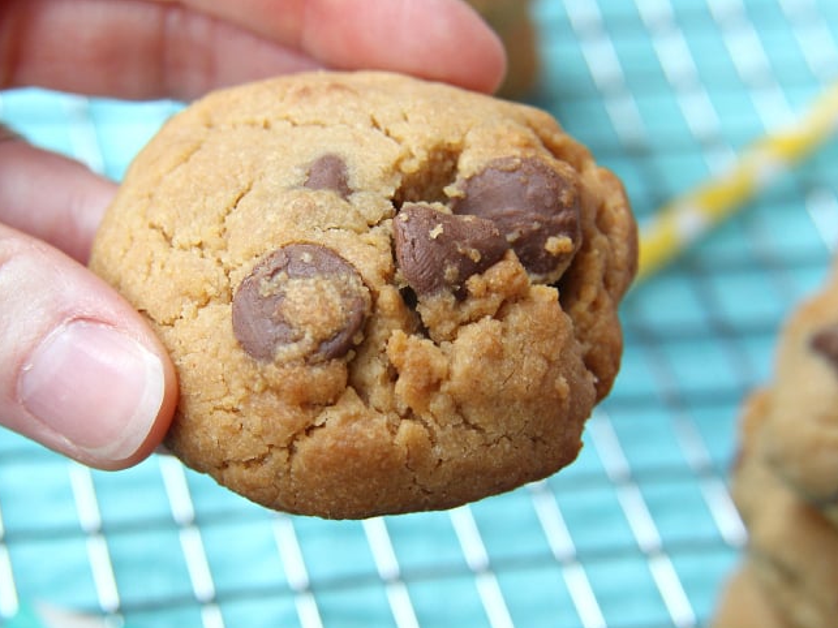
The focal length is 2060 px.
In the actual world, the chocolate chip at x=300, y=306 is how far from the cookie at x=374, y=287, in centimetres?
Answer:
0.9 cm
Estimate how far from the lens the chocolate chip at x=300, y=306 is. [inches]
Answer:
8.1 in
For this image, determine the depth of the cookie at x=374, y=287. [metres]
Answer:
0.210 m
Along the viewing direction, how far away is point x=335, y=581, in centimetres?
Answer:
30.8 cm
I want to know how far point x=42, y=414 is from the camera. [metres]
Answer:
0.211 m
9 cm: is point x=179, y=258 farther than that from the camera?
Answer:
Yes
